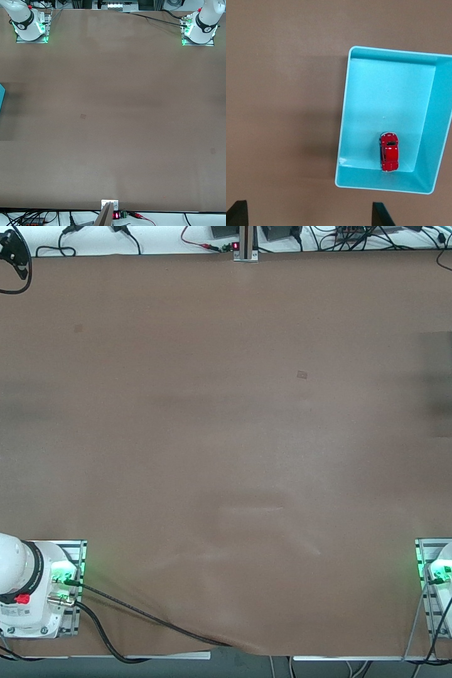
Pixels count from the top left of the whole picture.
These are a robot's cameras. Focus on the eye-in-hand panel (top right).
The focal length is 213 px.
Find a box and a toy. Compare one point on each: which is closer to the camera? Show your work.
Box: pixel (442, 119), depth ≈ 49.3 cm
Toy: pixel (389, 151), depth ≈ 55.0 cm
Compare the depths: 49.3 < 55.0
Closer: box
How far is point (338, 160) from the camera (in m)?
0.506
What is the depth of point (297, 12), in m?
0.508
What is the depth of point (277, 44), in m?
0.526
